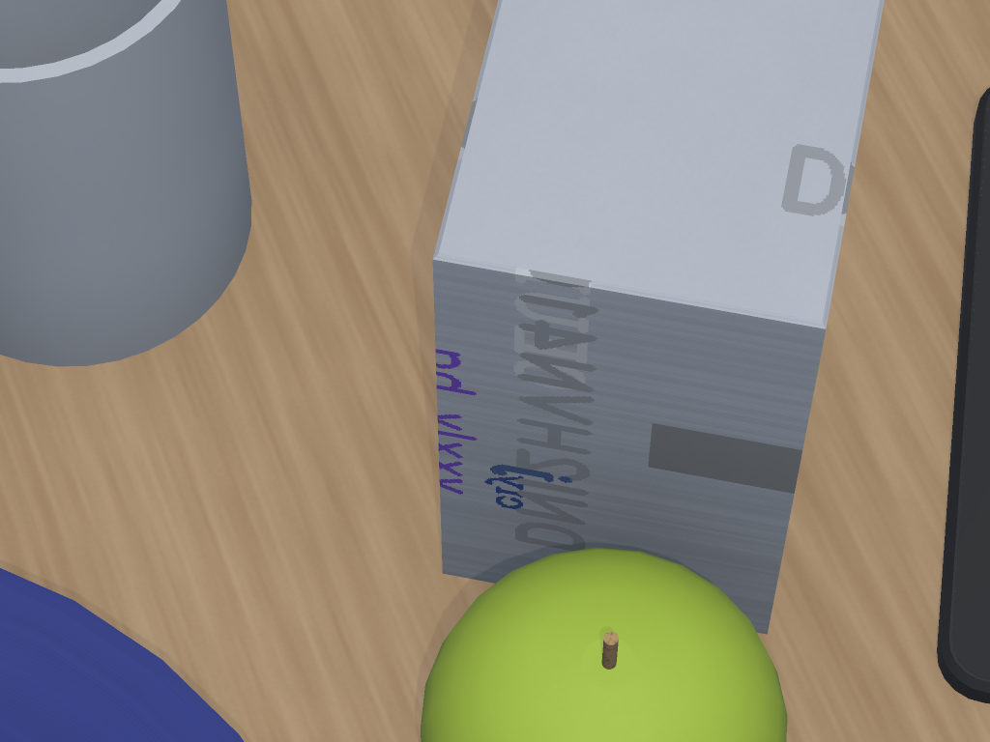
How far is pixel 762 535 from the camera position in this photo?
0.554 m

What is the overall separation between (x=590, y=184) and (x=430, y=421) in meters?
0.124

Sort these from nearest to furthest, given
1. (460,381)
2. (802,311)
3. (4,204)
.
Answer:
(802,311) < (460,381) < (4,204)

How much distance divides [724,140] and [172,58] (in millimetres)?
107

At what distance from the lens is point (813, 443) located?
0.611 m

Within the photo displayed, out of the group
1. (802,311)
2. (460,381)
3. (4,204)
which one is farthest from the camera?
(4,204)

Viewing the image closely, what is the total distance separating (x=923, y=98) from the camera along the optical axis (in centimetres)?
65.1

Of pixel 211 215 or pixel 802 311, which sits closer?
pixel 802 311

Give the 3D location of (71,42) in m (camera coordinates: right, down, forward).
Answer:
(-0.088, -0.068, 0.638)

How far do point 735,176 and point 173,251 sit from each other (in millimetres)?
141

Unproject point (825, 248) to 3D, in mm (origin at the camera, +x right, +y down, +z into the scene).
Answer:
(53, -20, 493)

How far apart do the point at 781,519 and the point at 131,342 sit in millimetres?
146

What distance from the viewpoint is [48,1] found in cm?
62.5

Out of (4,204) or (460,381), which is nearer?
(460,381)

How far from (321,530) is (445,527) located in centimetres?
3.4

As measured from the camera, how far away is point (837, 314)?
2.051 feet

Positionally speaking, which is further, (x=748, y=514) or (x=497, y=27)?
(x=748, y=514)

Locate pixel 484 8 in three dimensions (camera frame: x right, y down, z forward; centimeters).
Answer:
(-0.2, -7.8, 66.2)

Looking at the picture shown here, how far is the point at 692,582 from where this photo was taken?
1.772ft

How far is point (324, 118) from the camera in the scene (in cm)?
64.8

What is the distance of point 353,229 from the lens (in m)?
0.635

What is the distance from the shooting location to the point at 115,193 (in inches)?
22.39

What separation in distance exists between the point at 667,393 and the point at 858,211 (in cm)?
13.6
